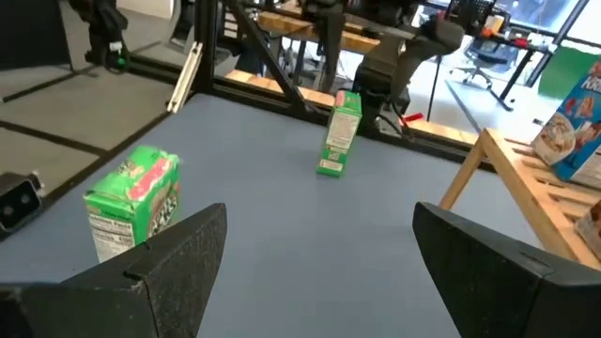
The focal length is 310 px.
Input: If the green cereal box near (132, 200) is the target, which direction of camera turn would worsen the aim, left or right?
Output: Right.
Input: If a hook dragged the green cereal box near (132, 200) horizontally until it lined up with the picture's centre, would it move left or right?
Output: Right.
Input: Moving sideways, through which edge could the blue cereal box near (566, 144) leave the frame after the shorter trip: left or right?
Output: Right.
